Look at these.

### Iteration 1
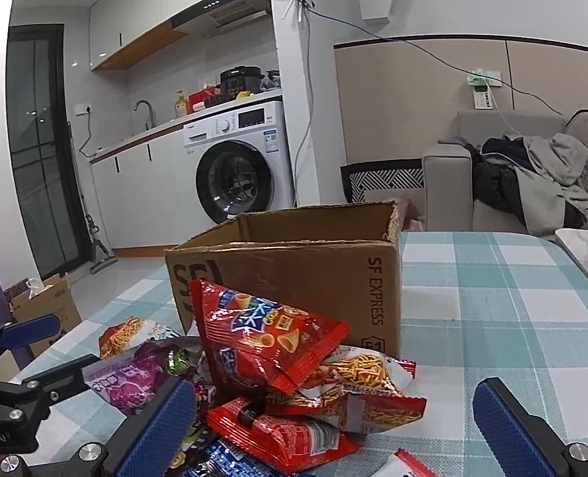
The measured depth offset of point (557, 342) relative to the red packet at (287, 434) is 3.1 inches.

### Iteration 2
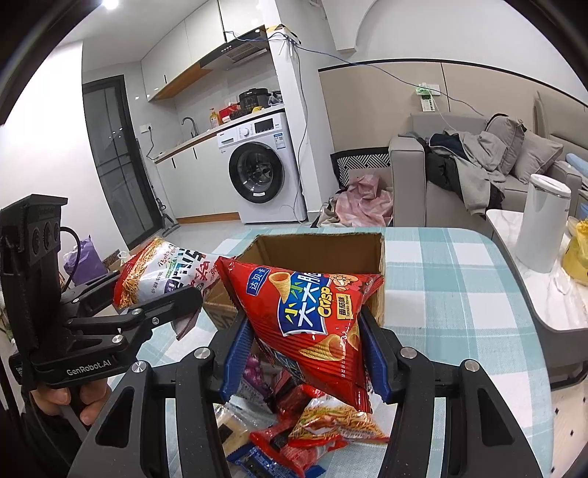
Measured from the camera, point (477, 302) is 11.1 inches away.
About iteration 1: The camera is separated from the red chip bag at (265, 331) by 7.1 inches.

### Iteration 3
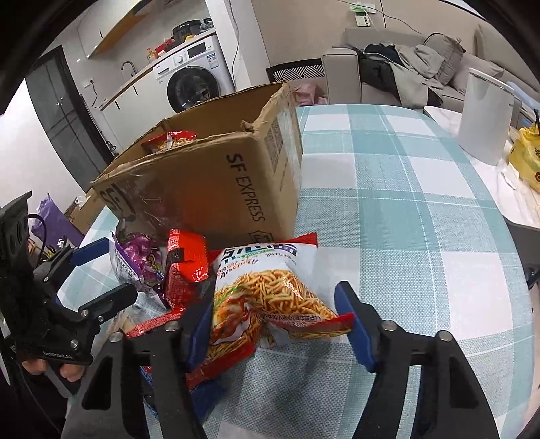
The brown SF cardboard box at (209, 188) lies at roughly 5.1 inches from the camera.
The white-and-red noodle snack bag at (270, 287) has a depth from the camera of 4.4 inches.
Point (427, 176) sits 8.1 inches from the camera.
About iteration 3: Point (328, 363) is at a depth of 4.7 inches.

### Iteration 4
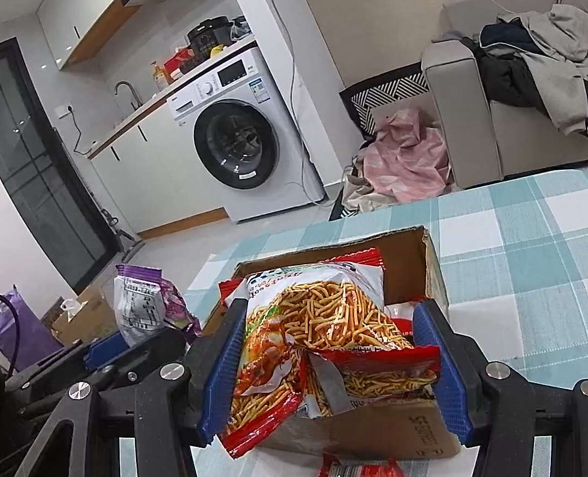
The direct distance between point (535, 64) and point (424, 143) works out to 37.3 inches.
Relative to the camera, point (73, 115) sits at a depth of 104.1 inches.
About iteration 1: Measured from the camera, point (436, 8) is 77.1 inches away.
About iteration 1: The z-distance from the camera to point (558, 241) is 30.0 inches.

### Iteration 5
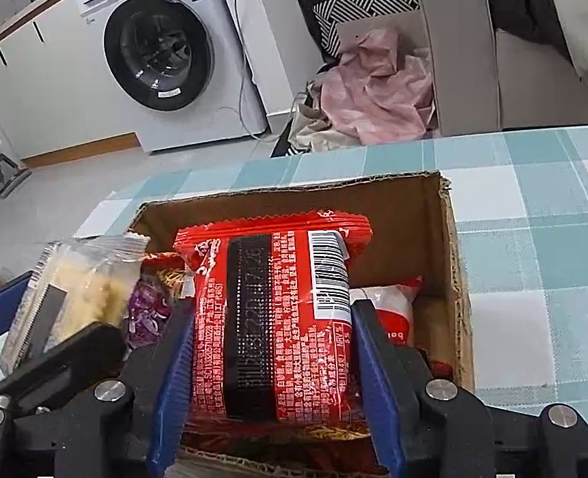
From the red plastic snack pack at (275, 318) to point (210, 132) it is 79.2 inches.
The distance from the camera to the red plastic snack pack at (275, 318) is 4.3 inches.
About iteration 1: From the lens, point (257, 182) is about 81.3 inches away.
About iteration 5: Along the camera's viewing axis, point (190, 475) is 6.3 inches out.
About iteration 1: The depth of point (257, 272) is 10.6 inches.
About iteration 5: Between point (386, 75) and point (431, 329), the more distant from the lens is point (386, 75).
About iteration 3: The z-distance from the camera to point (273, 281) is 4.5 inches.
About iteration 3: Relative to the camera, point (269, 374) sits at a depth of 4.8 inches.
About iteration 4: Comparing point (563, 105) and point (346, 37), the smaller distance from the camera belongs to point (563, 105).
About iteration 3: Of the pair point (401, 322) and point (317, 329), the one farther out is point (401, 322).
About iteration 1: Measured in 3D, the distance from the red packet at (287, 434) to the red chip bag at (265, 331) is 2.3 inches.
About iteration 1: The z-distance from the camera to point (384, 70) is 89.7 inches.
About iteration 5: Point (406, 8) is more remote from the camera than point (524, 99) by 30.3 inches.
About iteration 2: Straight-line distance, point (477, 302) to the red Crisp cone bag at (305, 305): 13.4 inches.
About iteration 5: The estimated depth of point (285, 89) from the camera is 71.3 inches.
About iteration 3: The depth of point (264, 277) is 4.6 inches.
